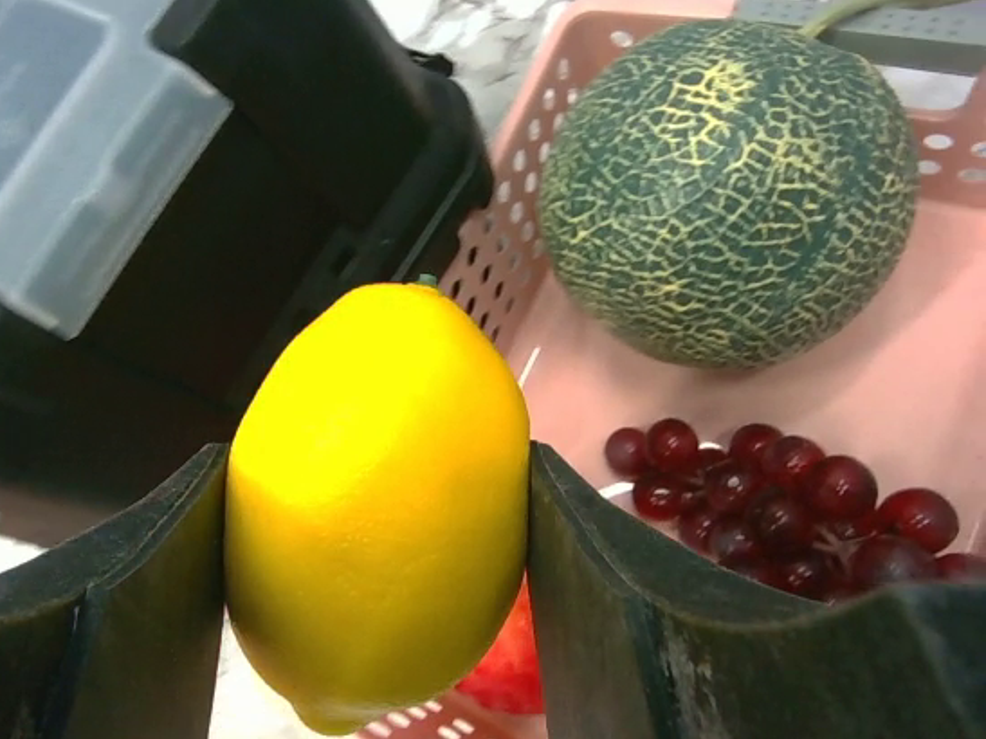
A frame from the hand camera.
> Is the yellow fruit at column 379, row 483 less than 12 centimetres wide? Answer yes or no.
yes
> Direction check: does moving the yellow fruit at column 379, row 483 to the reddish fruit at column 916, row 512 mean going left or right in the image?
right
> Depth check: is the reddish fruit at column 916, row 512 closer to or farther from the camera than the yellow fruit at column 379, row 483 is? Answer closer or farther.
farther
